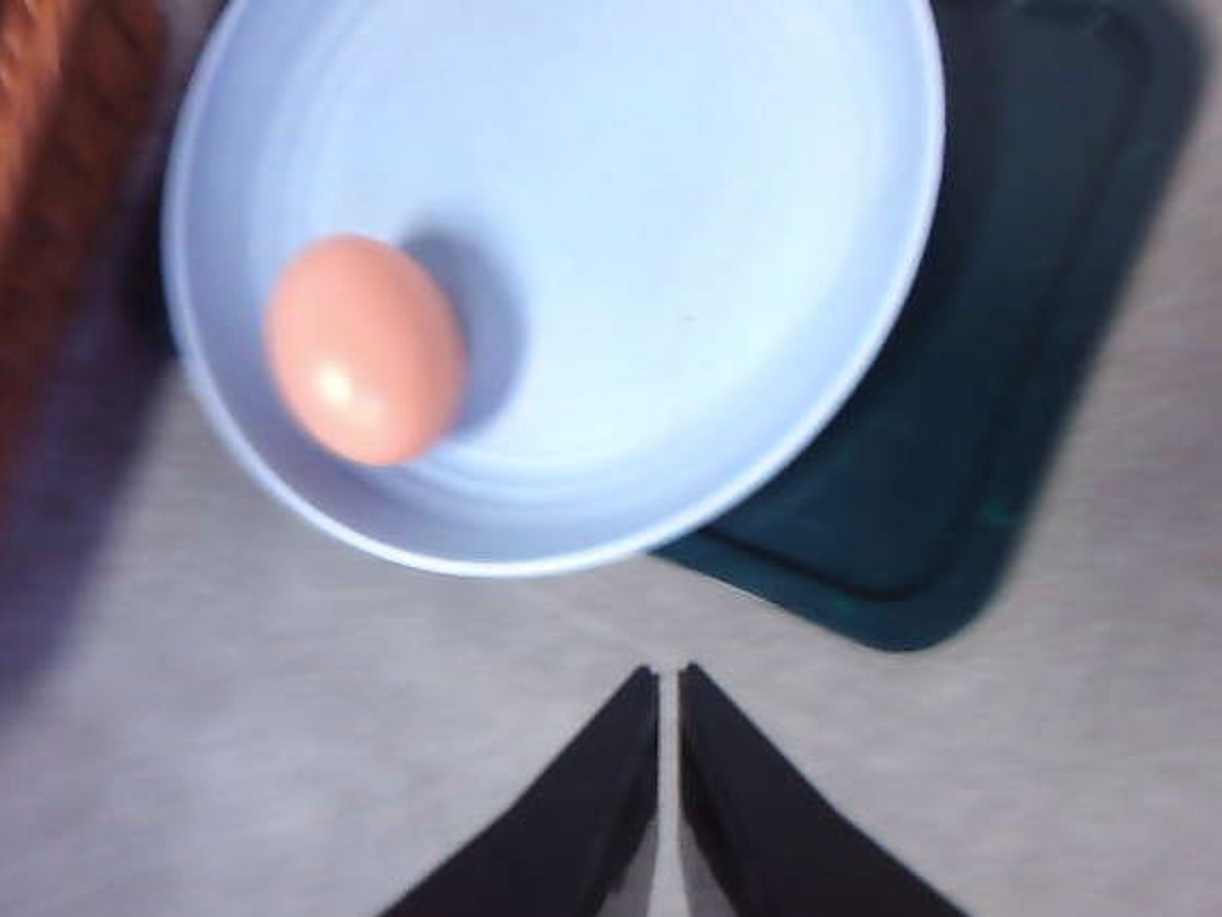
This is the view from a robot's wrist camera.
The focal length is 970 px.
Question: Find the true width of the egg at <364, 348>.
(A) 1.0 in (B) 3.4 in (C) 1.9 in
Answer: (C)

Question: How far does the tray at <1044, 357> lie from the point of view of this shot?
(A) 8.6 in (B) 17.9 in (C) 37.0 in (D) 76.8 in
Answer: (A)

